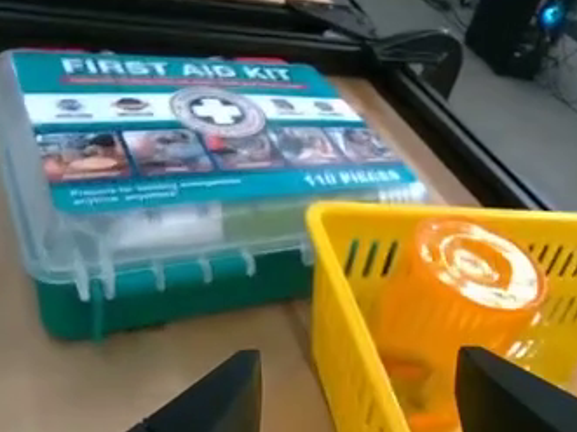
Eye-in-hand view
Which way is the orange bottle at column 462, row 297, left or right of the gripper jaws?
right
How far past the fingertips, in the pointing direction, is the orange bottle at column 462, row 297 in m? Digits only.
0.040
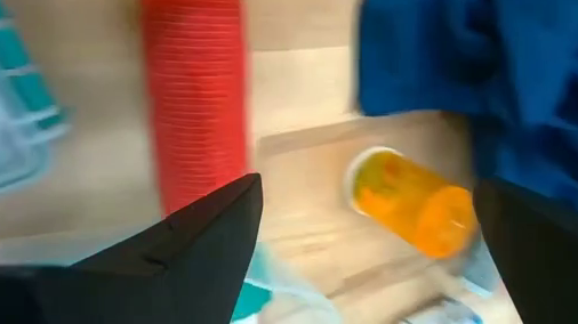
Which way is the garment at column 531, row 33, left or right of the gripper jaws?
right
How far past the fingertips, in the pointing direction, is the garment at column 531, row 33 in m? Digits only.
0.097
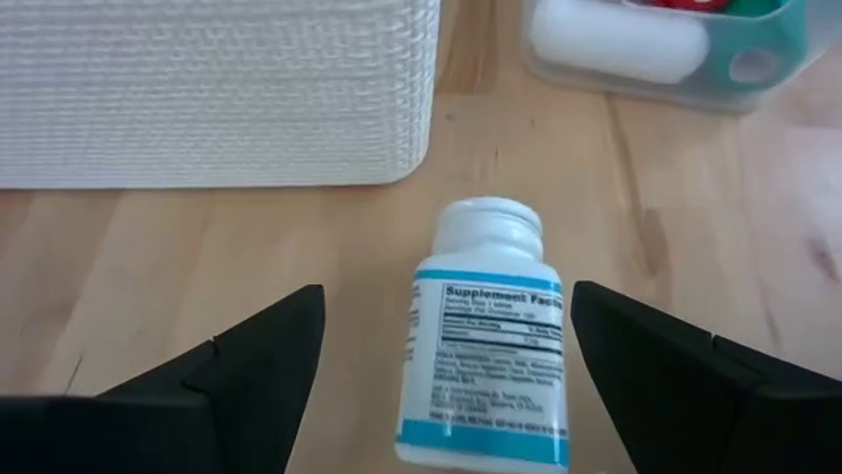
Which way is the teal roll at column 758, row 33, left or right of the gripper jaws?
right
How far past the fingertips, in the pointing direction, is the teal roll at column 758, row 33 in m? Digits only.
0.100
